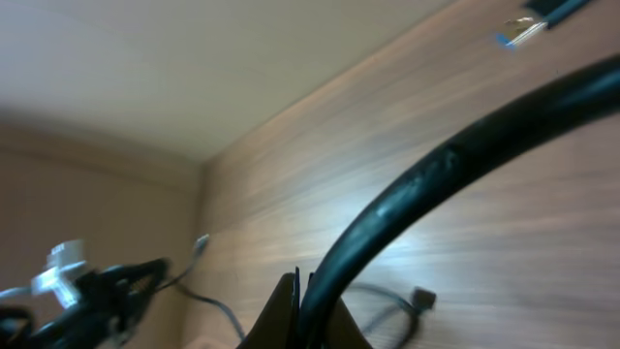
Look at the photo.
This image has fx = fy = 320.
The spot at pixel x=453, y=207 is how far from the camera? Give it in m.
0.433 m.
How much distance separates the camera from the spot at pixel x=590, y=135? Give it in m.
0.341 m.
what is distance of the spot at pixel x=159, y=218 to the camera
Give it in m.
0.979 m.
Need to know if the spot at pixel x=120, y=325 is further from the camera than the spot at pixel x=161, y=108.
No.
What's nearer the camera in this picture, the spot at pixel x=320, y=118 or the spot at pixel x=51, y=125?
The spot at pixel x=320, y=118.
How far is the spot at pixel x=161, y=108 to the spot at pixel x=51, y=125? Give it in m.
0.348 m.
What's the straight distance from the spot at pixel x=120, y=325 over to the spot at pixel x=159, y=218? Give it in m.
0.674 m.
